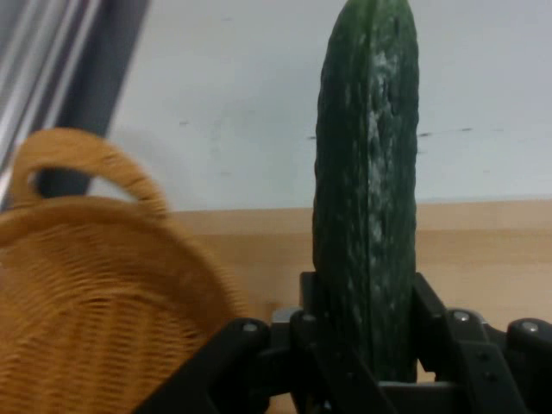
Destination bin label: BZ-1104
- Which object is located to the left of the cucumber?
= A brown basket is located to the left of the cucumber.
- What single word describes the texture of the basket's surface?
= Woven
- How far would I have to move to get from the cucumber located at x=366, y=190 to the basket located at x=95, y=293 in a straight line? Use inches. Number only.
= 11.1
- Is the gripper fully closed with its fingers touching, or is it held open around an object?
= The gripper is held open around an object, with its fingers on either side of it.
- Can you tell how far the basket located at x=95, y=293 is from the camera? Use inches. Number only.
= 14.8
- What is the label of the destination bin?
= The label of the destination bin is BZ-1104.
